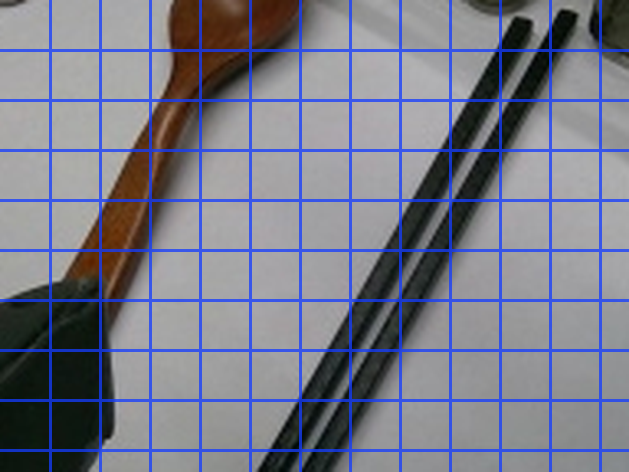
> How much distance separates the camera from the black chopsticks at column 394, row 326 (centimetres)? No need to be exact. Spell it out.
fifteen centimetres
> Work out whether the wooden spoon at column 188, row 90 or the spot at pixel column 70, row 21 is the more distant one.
the spot at pixel column 70, row 21
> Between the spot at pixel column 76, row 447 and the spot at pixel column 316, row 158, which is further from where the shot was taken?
the spot at pixel column 316, row 158
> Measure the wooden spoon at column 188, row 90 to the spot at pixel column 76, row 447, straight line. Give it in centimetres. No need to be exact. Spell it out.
fourteen centimetres
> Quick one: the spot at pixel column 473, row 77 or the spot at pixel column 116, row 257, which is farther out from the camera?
the spot at pixel column 473, row 77
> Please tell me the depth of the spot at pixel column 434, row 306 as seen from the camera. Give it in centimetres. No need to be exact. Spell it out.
sixteen centimetres
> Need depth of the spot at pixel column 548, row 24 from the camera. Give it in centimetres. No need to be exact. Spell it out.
twenty-two centimetres
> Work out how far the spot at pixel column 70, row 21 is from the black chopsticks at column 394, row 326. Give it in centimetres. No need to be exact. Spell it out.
seventeen centimetres
